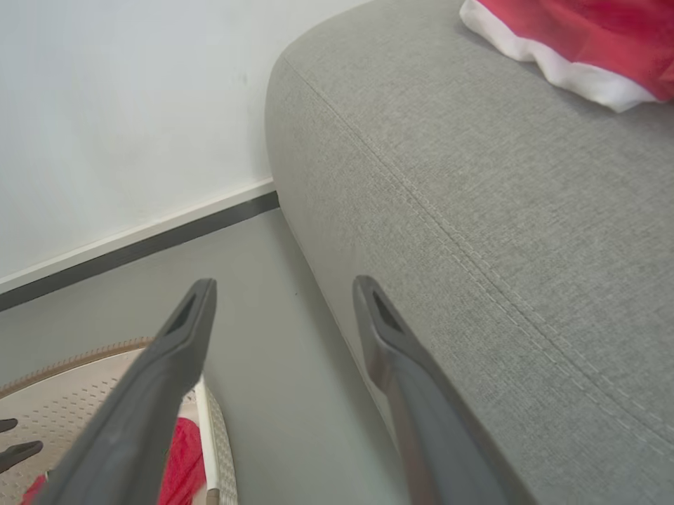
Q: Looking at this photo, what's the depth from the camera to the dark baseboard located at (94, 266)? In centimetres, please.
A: 60.3 centimetres
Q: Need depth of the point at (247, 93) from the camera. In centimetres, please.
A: 54.5 centimetres
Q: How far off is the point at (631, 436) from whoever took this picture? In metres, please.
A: 0.134 metres
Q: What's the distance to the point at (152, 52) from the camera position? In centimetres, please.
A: 45.6 centimetres
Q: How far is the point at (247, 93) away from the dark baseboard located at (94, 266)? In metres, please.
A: 0.423 metres
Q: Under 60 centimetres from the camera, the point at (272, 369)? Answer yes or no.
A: yes
